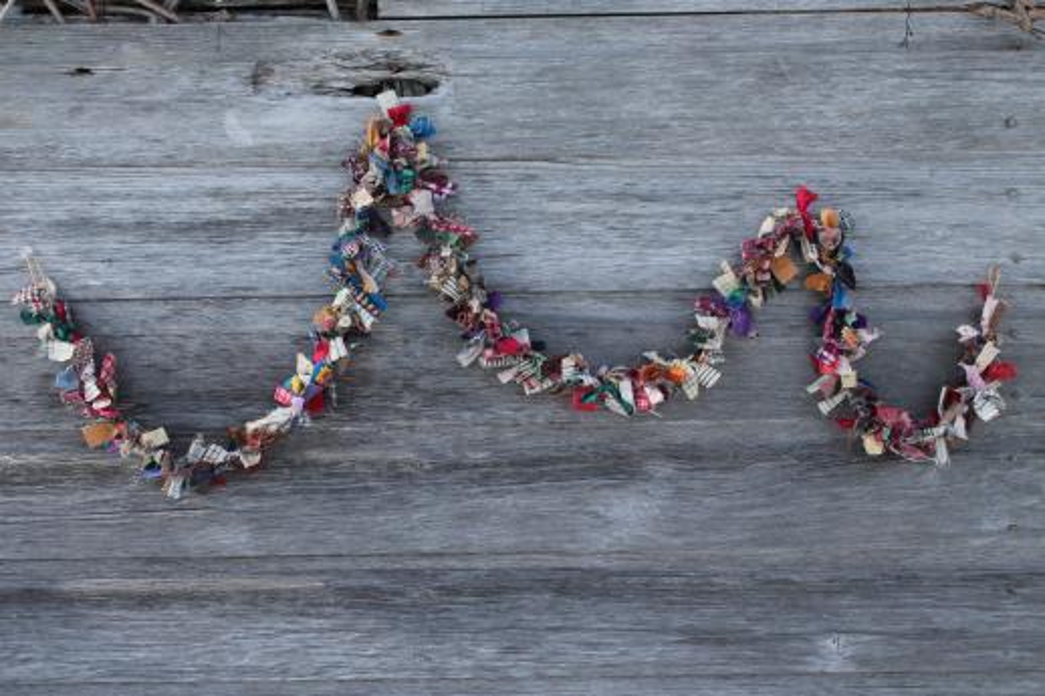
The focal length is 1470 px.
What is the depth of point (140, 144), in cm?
187.0
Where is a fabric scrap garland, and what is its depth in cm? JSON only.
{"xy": [505, 343], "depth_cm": 186.3}
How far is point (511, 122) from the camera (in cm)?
188.0
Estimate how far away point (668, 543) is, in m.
2.00
